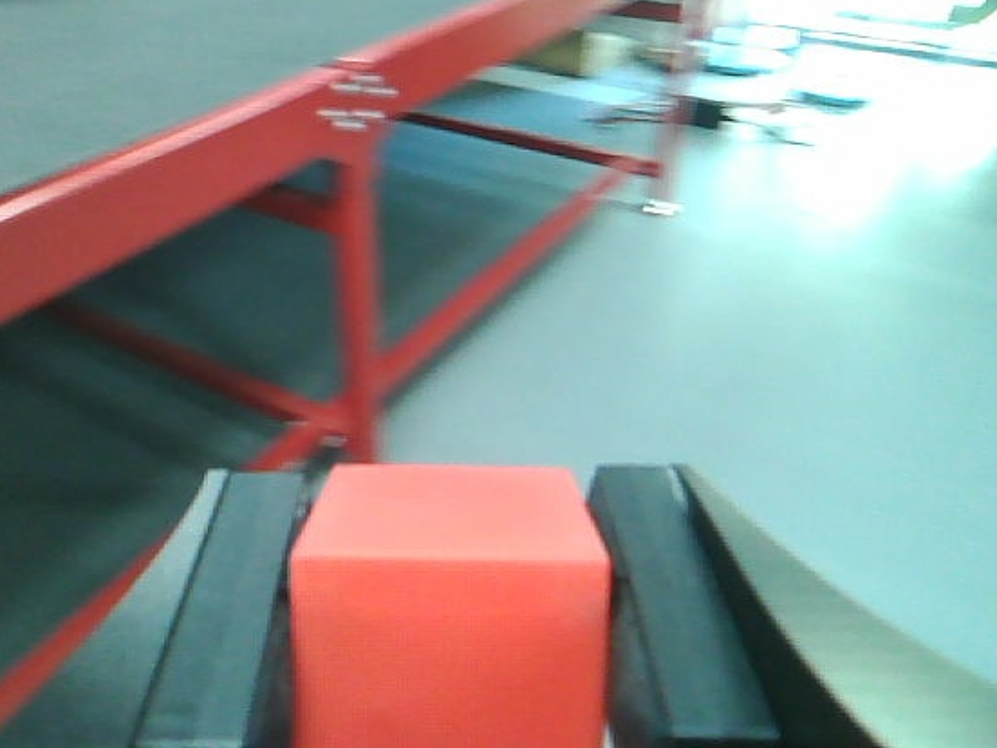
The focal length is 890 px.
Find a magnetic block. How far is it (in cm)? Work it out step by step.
Pixel: (448, 586)
Edges: (291, 607), (607, 607)
Size in the image = 607 - 291 = 316 px
Actual size: about 3.4 cm
Depth = focal length * actual size / size in the image = 890 * 3.4 / 316 = 9.6 cm
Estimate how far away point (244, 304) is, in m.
2.098
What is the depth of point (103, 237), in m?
0.885
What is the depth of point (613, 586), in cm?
9.8
